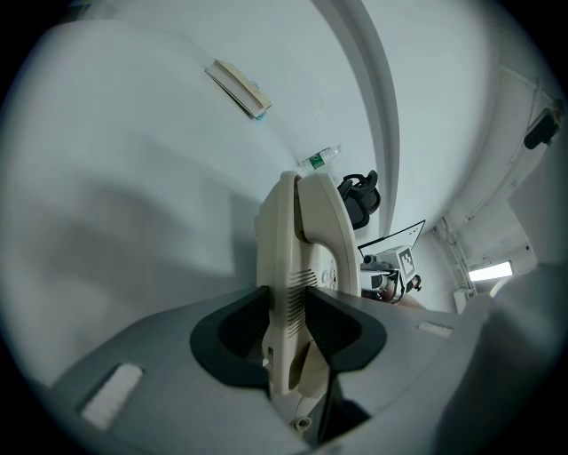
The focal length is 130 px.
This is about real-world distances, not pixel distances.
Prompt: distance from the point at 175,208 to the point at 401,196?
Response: 184.0 centimeters.

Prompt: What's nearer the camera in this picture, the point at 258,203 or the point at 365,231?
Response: The point at 258,203.

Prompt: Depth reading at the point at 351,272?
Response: 9.2 centimeters.

